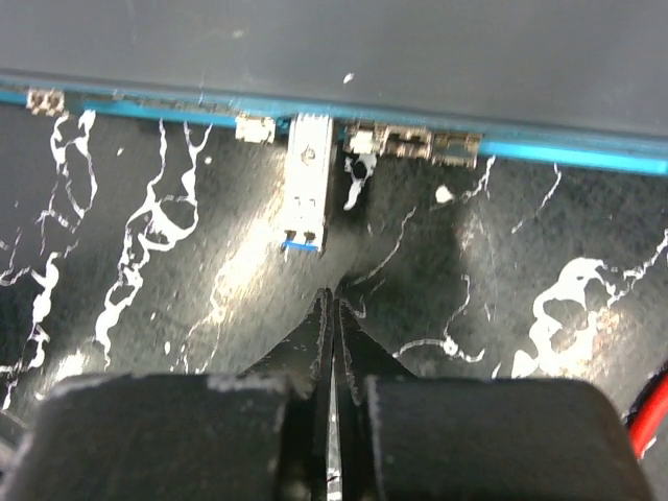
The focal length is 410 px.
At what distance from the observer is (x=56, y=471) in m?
0.030

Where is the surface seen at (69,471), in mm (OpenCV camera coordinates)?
(-20, 16, 30)

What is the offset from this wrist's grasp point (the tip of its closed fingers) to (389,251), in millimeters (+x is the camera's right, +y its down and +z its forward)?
(21, -21, 5)

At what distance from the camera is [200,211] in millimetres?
165

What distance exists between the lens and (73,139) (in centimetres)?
17.0

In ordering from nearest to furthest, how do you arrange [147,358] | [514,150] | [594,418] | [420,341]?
[594,418] < [514,150] < [420,341] < [147,358]

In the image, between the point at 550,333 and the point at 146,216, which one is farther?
the point at 146,216

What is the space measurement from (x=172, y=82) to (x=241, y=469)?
113mm

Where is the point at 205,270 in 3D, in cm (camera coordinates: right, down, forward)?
(-5.5, 0.7, 16.9)

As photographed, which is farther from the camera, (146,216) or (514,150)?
(146,216)

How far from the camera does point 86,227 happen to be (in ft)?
0.577

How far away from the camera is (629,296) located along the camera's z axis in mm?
142

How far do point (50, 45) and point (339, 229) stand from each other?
0.107m

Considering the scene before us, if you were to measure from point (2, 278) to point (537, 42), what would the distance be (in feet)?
0.760

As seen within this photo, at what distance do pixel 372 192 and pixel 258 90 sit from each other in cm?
5.8

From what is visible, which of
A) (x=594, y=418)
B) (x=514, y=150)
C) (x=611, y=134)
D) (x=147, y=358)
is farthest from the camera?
(x=147, y=358)

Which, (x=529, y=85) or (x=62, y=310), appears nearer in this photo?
(x=529, y=85)

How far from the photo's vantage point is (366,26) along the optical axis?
0.103 meters

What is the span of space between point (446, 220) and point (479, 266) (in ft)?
0.069

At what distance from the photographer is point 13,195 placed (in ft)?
0.590

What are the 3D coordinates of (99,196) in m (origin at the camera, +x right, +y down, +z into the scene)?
(-0.101, -0.025, 0.172)

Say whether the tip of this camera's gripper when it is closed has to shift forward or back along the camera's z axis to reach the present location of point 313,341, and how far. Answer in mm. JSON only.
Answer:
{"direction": "back", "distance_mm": 50}

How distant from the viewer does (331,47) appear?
10.5cm

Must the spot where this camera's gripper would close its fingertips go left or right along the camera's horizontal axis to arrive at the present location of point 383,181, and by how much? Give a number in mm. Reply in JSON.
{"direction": "right", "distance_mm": 18}

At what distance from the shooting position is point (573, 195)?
0.460 ft

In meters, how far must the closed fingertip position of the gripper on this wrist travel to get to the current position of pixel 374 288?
0.019

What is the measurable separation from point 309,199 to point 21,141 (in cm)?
14.3
